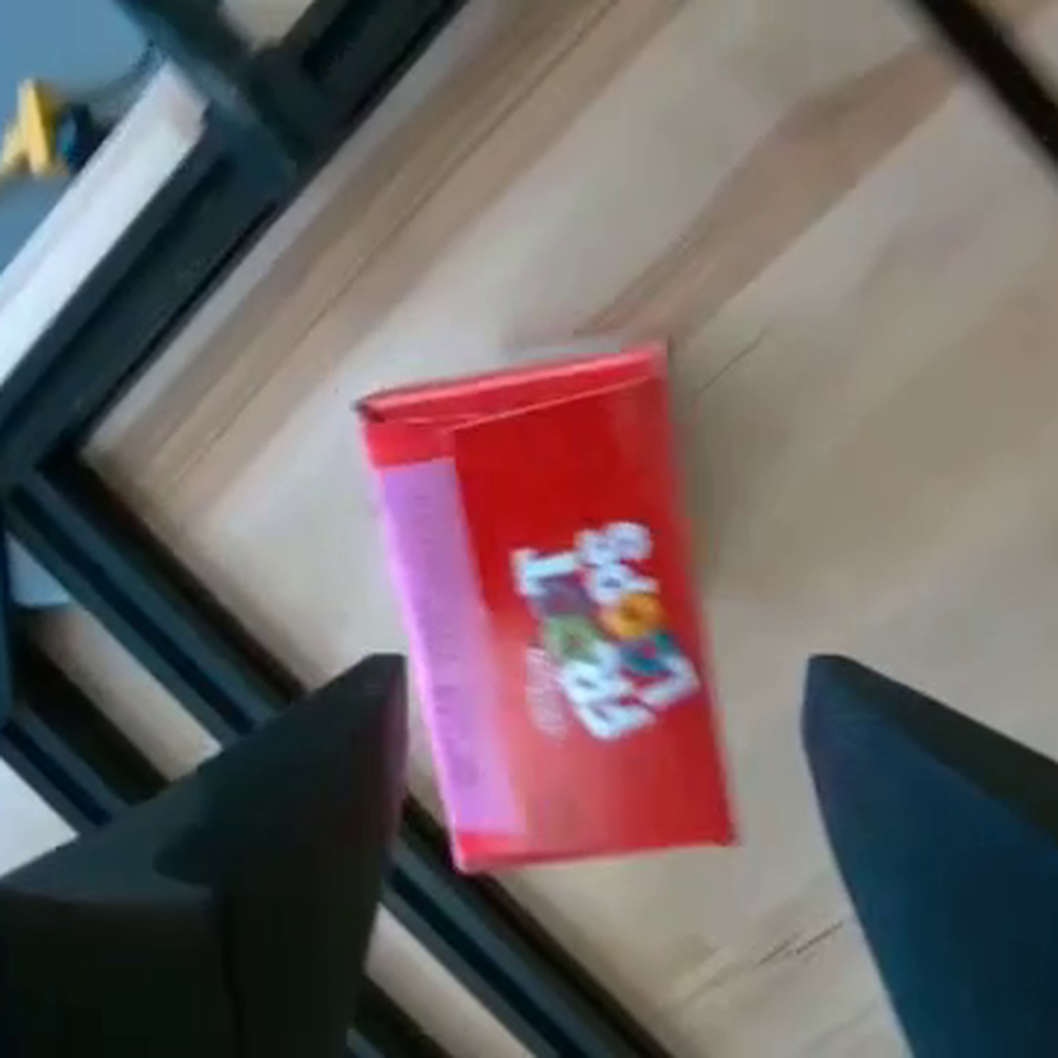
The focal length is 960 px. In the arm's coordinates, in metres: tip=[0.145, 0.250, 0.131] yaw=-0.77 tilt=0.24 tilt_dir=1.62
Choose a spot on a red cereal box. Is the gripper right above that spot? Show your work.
Red cereal box: at (551, 601)
Spot straight below the gripper: (629, 669)
Gap right in the picture: about -0.010 m
Gap up in the picture: about 0.009 m
Picture right, in the arm's axes = (cos(yaw), sin(yaw)) = (cos(-0.77), sin(-0.77)) = (0.718, -0.696)
Picture up, in the arm's axes = (-sin(yaw), cos(yaw)) = (0.696, 0.718)
Move = gap right * picture right + gap up * picture up = -0.010 * (0.718, -0.696) + 0.009 * (0.696, 0.718) = (-0.001, 0.013) m
Goal = tip + move = (0.145, 0.250) + (-0.001, 0.013) = (0.144, 0.263) m
Length of the move = sqrt((-0.001)^2 + 0.013^2) = 0.013 m
Lined up (within 0.02 m)? 0.013 < 0.02, so yes
